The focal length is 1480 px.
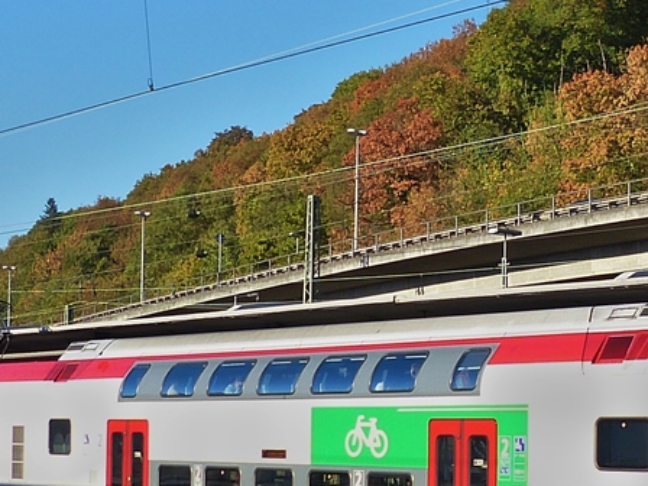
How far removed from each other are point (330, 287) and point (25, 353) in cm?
4858

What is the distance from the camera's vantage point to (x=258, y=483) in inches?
873

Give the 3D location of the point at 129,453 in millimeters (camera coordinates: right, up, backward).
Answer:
(-3253, -3512, -24670)

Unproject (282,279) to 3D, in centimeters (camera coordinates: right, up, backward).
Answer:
(-211, -187, -7523)

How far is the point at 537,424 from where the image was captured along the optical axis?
60.6ft

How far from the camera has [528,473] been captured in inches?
726

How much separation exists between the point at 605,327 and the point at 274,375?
19.0 ft

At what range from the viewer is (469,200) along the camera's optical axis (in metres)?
76.6

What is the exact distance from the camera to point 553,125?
7225 cm

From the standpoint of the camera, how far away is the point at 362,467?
67.4 feet

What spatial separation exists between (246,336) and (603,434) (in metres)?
7.12

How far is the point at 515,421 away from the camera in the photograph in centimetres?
1871

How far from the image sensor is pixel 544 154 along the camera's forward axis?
73.7 metres

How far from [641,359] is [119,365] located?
1069 cm

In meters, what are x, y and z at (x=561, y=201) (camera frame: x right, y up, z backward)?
(11.08, 1.93, -69.03)

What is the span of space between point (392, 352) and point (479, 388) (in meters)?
1.87

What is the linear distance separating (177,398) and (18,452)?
17.3ft

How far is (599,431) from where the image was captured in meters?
17.8
